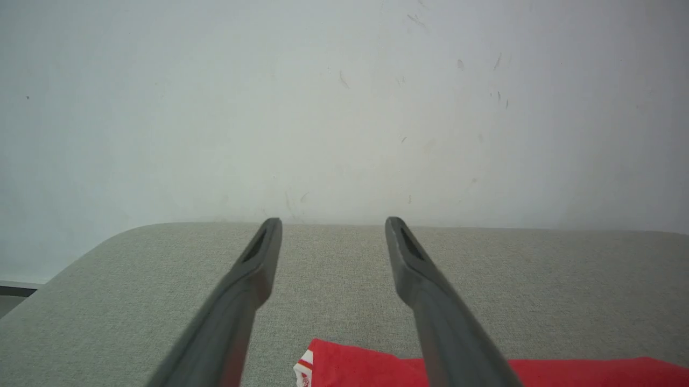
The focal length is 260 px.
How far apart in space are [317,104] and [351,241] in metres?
0.262

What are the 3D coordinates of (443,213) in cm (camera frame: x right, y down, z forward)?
(22.1, 5.7, 58.3)

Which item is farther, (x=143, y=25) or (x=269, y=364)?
(x=143, y=25)

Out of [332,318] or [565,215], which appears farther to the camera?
[565,215]

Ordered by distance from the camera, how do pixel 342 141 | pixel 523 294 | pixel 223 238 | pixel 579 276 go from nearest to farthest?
pixel 523 294 → pixel 579 276 → pixel 223 238 → pixel 342 141

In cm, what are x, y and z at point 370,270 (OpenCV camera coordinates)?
(3.4, 10.3, 33.0)

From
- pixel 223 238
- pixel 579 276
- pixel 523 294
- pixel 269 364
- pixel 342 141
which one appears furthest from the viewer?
pixel 342 141

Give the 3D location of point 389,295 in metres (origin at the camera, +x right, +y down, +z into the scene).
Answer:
(0.051, 0.118, 0.288)

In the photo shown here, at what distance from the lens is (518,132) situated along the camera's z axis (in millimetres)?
501

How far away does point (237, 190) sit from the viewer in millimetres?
582

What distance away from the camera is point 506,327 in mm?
250

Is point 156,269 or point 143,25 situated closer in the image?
point 156,269

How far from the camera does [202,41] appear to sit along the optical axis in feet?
1.505

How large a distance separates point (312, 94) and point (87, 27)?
0.423 m

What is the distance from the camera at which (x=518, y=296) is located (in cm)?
28.7

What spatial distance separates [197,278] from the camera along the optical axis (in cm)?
32.1

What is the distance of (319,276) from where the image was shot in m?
0.320

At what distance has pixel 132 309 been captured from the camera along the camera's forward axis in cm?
27.8

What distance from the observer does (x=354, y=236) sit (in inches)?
16.35

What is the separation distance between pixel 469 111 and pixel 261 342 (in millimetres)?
485

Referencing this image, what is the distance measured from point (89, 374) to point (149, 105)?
46.5 cm

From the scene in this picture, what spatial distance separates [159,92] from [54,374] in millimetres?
458

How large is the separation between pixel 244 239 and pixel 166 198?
0.316m
